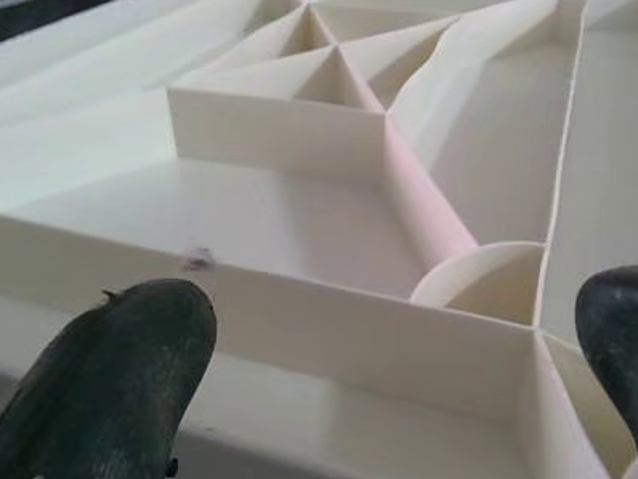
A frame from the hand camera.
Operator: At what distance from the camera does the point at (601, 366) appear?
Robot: approximately 9.2 cm
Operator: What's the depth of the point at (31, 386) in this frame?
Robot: approximately 6.9 cm
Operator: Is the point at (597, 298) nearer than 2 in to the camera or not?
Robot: no
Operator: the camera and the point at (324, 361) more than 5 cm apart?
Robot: yes
